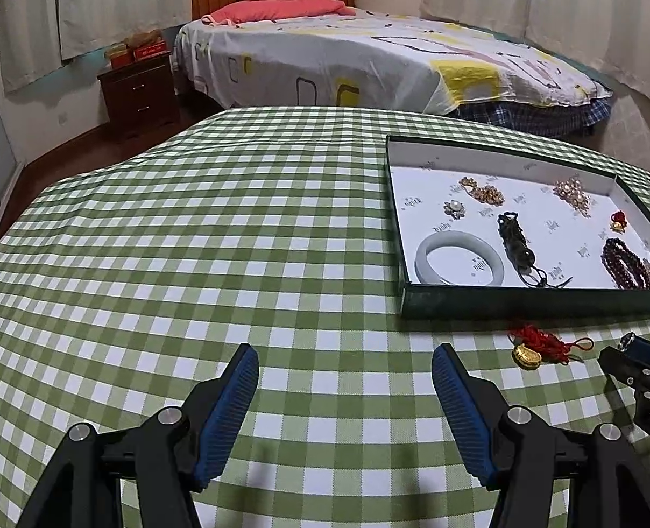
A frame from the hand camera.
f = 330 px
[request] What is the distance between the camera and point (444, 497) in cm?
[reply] Approximately 13.0 centimetres.
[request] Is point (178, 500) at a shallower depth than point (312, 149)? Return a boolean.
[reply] True
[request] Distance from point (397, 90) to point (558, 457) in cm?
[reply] Approximately 66.2 centimetres.
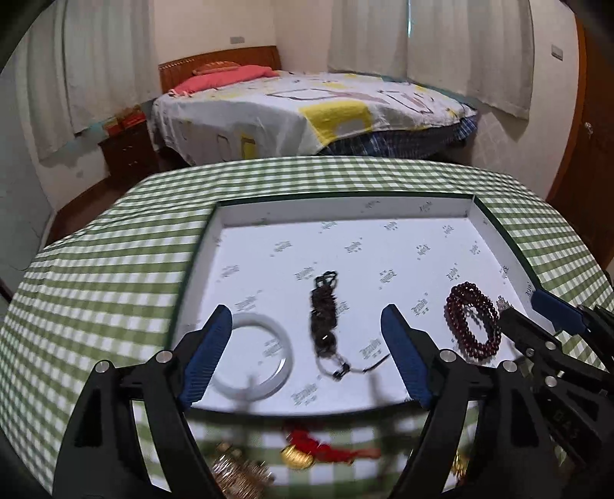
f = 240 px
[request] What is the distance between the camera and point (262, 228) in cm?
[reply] Approximately 26.8 centimetres.
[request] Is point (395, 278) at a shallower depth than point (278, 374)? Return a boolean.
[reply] False
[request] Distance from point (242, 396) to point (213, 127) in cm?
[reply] Approximately 86.8 centimetres.
